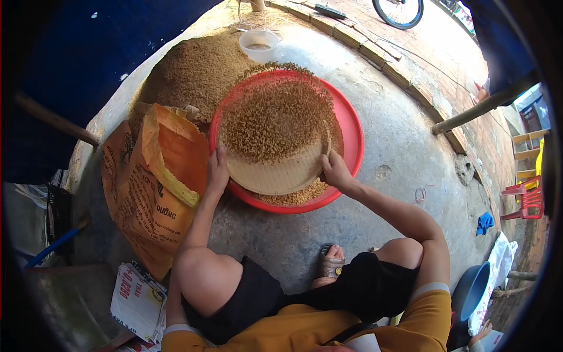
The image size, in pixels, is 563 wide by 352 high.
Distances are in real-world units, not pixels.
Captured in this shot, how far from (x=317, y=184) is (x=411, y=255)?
0.352 metres

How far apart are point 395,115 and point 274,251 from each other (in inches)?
31.36

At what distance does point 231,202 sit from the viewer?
1.974 feet

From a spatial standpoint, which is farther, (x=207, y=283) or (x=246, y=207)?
(x=246, y=207)

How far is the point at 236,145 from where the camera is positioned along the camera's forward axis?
0.365 metres

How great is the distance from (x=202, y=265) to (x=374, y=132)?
749 mm

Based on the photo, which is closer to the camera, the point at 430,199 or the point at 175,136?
the point at 175,136

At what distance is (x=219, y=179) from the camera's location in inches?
14.46

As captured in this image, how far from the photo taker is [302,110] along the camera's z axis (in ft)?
1.085

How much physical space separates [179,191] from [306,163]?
30.3 cm

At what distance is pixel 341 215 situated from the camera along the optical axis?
60.1 centimetres

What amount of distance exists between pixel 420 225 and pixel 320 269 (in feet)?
1.236

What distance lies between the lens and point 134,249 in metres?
0.523

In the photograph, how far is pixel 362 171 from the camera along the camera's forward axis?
0.636 meters

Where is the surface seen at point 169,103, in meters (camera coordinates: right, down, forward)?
(-0.420, -0.272, 0.552)

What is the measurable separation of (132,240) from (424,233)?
0.948 meters

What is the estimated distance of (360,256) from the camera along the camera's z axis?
27.7 centimetres

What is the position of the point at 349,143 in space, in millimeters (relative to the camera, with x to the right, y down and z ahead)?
(233, -107, 567)

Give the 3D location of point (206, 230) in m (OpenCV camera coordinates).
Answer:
(-0.160, 0.120, 0.359)

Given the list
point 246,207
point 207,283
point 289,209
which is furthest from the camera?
point 246,207

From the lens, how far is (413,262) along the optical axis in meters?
0.201

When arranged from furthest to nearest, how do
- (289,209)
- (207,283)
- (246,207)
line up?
1. (246,207)
2. (289,209)
3. (207,283)
